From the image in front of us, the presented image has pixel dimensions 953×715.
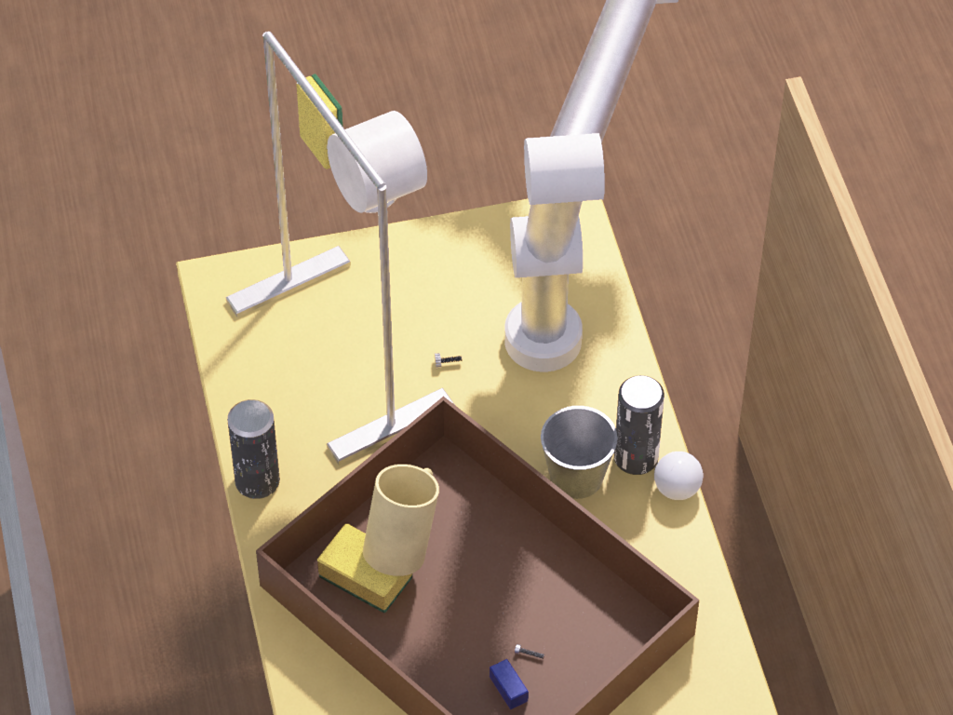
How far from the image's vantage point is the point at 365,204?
118.42 inches

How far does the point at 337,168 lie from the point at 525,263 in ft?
0.908

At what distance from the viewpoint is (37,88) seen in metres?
4.486

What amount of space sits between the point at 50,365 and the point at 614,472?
3.954 ft

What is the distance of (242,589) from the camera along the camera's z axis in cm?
391.8

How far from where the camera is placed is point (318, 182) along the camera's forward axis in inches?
171.98

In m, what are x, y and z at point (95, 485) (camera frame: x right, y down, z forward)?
(-0.555, 0.186, 4.024)

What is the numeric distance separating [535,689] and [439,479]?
0.302 m

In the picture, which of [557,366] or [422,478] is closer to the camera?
[422,478]

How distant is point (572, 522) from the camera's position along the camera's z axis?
10.422 feet

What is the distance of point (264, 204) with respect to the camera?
434.2 centimetres

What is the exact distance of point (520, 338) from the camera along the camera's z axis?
3.337 meters

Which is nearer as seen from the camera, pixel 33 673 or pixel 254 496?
pixel 33 673

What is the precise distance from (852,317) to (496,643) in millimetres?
621

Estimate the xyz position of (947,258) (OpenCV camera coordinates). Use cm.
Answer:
(72.9, -15.3, 427.9)

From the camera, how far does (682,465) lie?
3.201 m

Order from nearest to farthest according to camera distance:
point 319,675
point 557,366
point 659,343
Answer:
point 319,675
point 557,366
point 659,343
